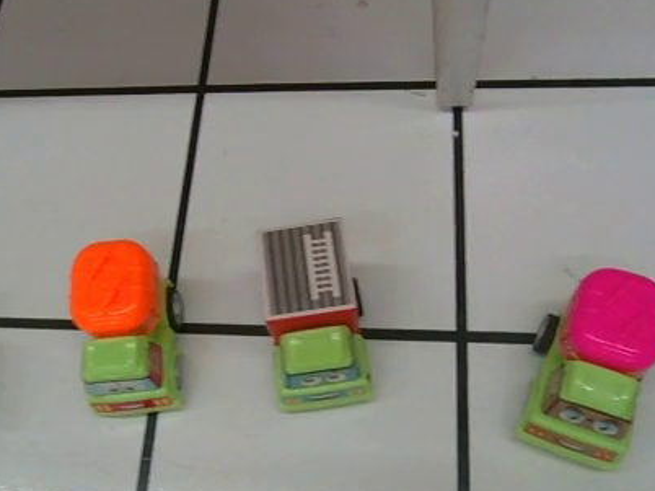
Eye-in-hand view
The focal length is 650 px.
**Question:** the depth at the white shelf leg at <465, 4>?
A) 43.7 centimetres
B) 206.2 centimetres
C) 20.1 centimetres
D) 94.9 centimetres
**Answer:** C)

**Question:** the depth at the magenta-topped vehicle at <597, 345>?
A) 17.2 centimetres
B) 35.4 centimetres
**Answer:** A)

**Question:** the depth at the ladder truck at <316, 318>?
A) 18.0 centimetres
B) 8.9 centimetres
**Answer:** A)

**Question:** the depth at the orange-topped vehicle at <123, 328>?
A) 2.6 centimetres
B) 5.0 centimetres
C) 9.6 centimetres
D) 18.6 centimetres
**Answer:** D)

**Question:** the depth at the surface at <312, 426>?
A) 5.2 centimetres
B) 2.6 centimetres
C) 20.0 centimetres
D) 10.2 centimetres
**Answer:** C)

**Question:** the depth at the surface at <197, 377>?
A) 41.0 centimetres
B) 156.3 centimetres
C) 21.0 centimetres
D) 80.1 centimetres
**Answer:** C)

